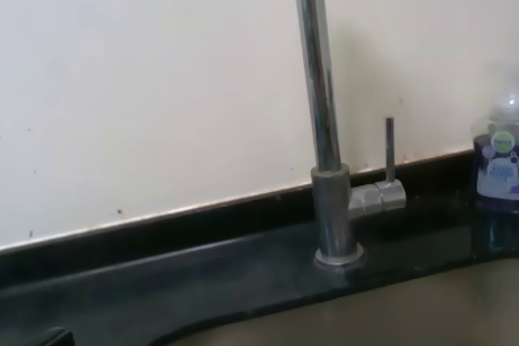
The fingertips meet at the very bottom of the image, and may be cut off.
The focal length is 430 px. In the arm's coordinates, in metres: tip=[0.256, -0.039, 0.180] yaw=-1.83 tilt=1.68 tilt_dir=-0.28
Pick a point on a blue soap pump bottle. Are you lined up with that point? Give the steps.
Blue soap pump bottle: at (513, 155)
Spot straight below the gripper: below the image
Gap right in the image ≈ 0.161 m
Gap up in the image ≈ 0.293 m
Image right, in the arm's axes = (cos(yaw), sin(yaw)) = (cos(-1.83), sin(-1.83)) = (-0.256, -0.967)
Image up, in the arm's axes = (-sin(yaw), cos(yaw)) = (0.967, -0.256)
Move = gap right * image right + gap up * image up = 0.161 * (-0.256, -0.967) + 0.293 * (0.967, -0.256) = (0.242, -0.231) m
Target = tip + move = (0.256, -0.039) + (0.242, -0.231) = (0.498, -0.270) m
Distance to move = sqrt(0.242^2 + (-0.231)^2) = 0.335 m
Lined up (within 0.02 m)? 0.335 >= 0.02, so no
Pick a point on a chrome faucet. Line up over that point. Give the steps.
Chrome faucet: at (319, 116)
Spot straight below the gripper: below the image
Gap right in the image ≈ 0.003 m
Gap up in the image ≈ 0.255 m
Image right, in the arm's axes = (cos(yaw), sin(yaw)) = (cos(-1.83), sin(-1.83)) = (-0.256, -0.967)
Image up, in the arm's axes = (-sin(yaw), cos(yaw)) = (0.967, -0.256)
Move = gap right * image right + gap up * image up = 0.003 * (-0.256, -0.967) + 0.255 * (0.967, -0.256) = (0.246, -0.068) m
Target = tip + move = (0.256, -0.039) + (0.246, -0.068) = (0.502, -0.107) m
Distance to move = sqrt(0.246^2 + (-0.068)^2) = 0.255 m
Already lined up (within 0.02 m)? 0.255 >= 0.02, so no
